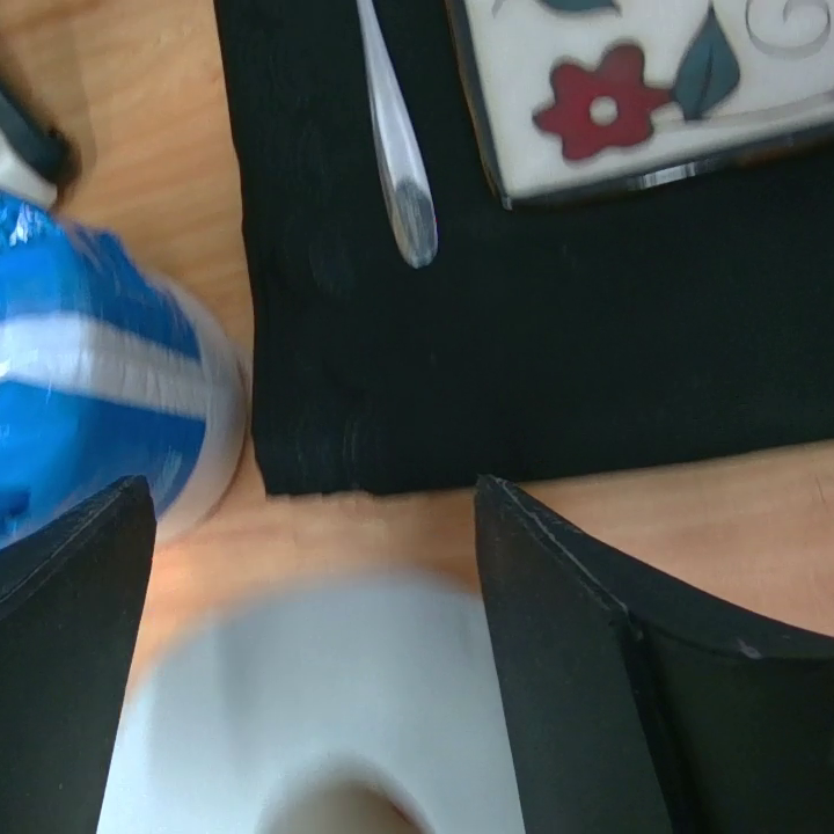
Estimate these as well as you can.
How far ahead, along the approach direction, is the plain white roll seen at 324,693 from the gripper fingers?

The fingertips would come level with the plain white roll seen at 324,693 after a forward move of 0.7 cm.

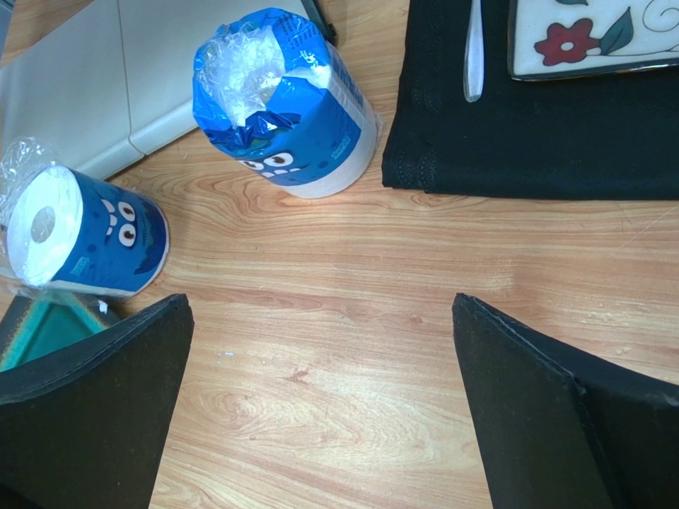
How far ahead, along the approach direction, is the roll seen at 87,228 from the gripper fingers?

The fingertips would come level with the roll seen at 87,228 after a forward move of 18.2 cm.

